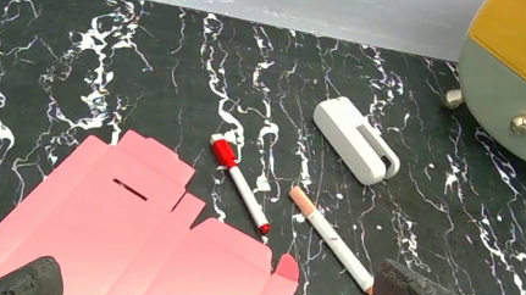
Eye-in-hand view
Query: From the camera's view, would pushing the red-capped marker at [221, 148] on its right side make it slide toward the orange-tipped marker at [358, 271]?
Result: No
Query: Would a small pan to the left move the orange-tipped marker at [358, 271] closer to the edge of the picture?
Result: Yes
